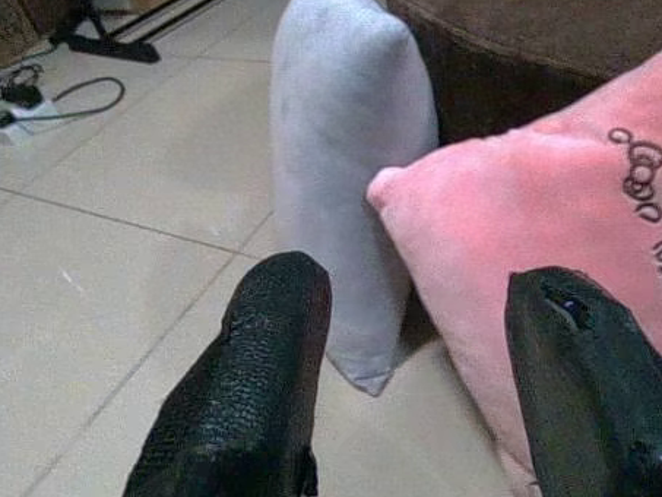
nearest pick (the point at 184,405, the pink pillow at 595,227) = the point at 184,405
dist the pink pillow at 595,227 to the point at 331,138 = 9.5 in
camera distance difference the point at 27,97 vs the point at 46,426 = 22.4 in
